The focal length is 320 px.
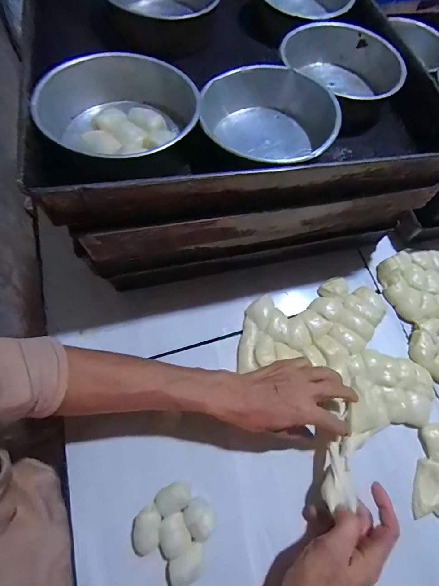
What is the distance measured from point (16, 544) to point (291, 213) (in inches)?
16.79

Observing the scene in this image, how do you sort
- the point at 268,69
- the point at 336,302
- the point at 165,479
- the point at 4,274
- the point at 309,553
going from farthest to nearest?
the point at 4,274 > the point at 336,302 > the point at 165,479 > the point at 268,69 > the point at 309,553

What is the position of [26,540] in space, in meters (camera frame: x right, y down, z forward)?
(-0.186, 0.241, 0.345)

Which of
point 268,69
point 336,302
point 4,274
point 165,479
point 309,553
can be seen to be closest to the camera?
point 309,553

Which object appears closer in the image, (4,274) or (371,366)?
(371,366)

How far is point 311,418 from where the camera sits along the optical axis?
1.132 ft

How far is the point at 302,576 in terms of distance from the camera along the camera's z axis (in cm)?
30.3

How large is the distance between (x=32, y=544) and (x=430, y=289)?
1.962 feet

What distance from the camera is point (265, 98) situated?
0.388 meters

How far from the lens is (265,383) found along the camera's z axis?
1.186 ft

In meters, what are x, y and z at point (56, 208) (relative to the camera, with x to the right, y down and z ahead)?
(-0.140, -0.075, 0.292)

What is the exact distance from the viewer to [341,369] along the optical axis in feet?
1.416

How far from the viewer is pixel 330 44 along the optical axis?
0.425 metres

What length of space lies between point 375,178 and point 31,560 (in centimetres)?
52.0

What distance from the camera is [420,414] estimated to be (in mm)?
414

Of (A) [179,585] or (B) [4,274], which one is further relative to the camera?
(B) [4,274]

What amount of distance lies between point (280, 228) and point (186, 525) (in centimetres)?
35.9

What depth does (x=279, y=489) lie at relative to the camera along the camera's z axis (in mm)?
398

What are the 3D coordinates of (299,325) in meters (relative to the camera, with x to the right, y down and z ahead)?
(0.122, 0.047, 0.462)

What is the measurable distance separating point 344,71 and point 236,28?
200 mm

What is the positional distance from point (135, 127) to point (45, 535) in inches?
17.64

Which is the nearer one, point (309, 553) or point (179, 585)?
point (309, 553)

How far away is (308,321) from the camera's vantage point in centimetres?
46.3
